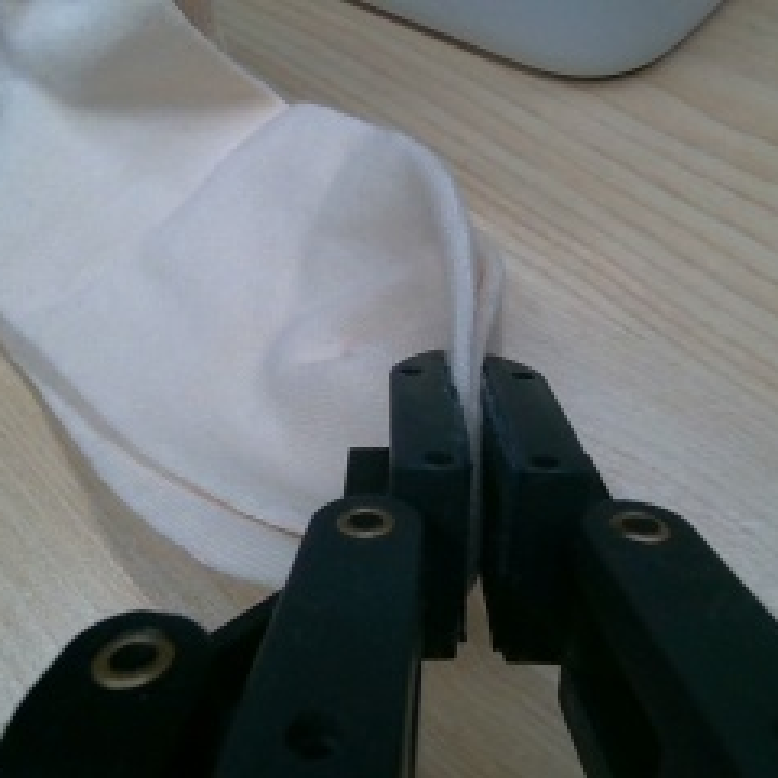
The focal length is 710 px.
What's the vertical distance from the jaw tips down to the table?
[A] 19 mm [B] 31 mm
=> A
